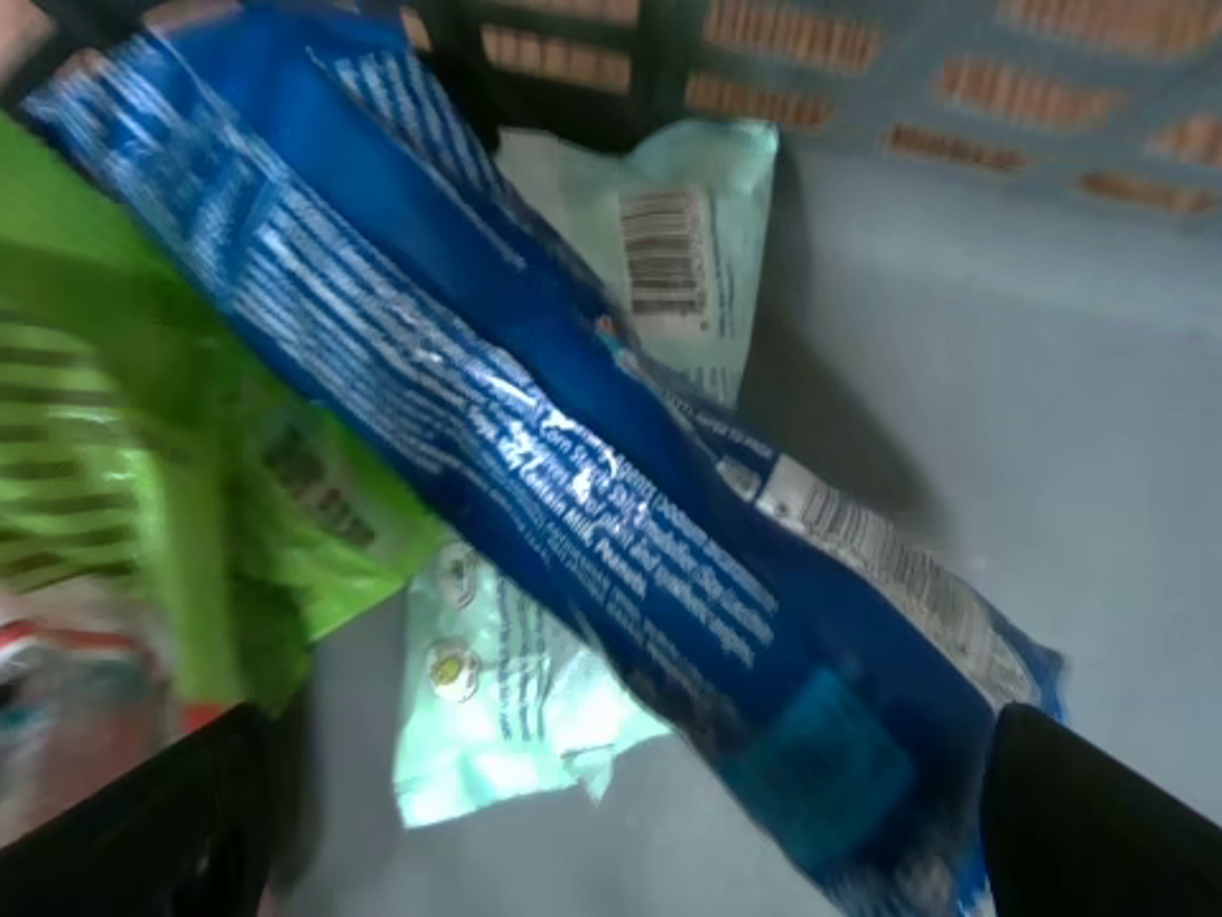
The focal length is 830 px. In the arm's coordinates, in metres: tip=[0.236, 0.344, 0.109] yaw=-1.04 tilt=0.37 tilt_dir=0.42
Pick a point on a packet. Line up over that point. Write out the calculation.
Packet: pixel (798, 638)
Where the gripper would land: (600, 578)
Error right in the image ≈ 0.019 m
Error up in the image ≈ 0.015 m, ignoring height (the point only appears below the landing spot because of the viewpoint)
Image right, in the arm's axes = (cos(yaw), sin(yaw)) = (cos(-1.04), sin(-1.04)) = (0.506, -0.862)
Image up, in the arm's axes = (-sin(yaw), cos(yaw)) = (0.862, 0.506)
Move = error right · image right + error up · image up = 0.019 · (0.506, -0.862) + 0.015 · (0.862, 0.506) = (0.023, -0.009) m
Target = tip + move = (0.236, 0.344) + (0.023, -0.009) = (0.259, 0.335) m
Length of the move = √(0.023² + (-0.009)²) = 0.025 m
Lined up already (within 0.02 m)? 0.025 ≥ 0.02, so no
